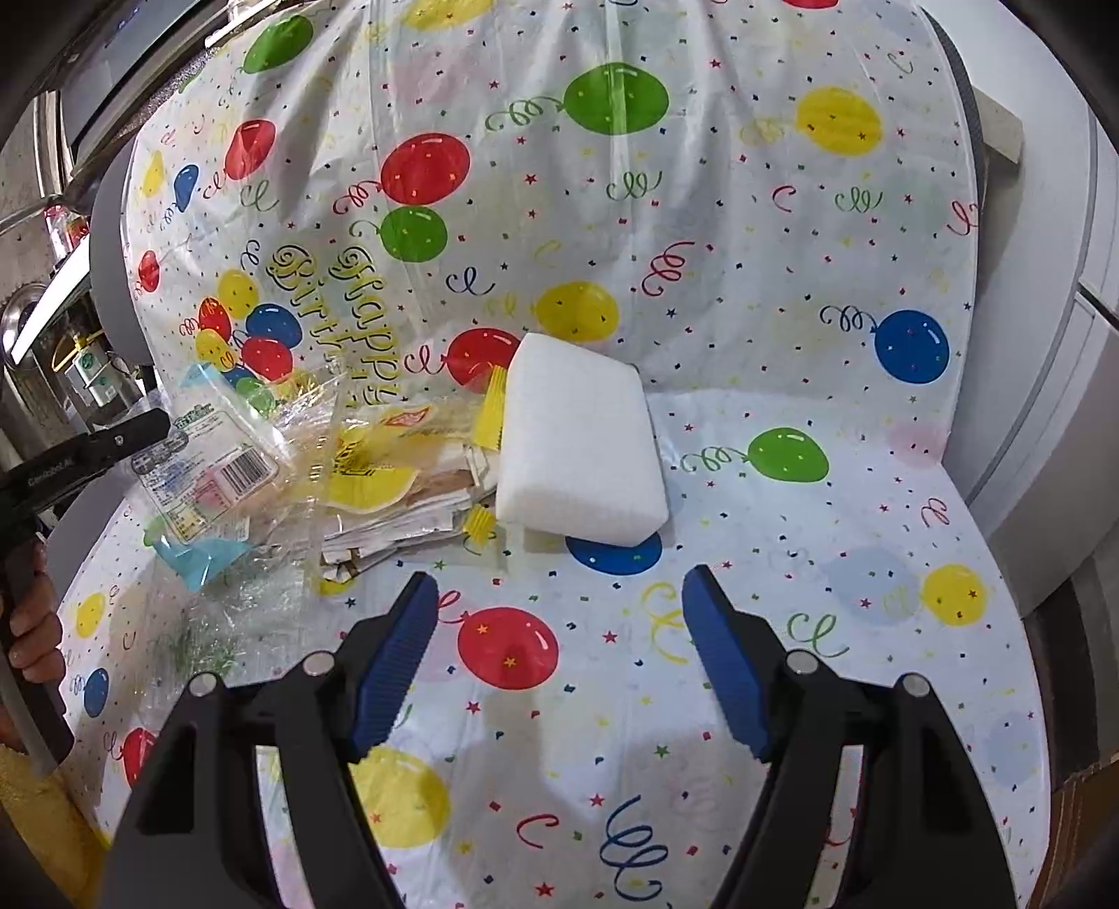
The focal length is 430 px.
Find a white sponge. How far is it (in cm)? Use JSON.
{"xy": [581, 441], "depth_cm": 19.1}
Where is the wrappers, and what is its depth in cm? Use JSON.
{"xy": [392, 483], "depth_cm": 20.2}
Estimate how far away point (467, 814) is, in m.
0.11
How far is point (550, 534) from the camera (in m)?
0.20
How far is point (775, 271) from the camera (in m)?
0.19
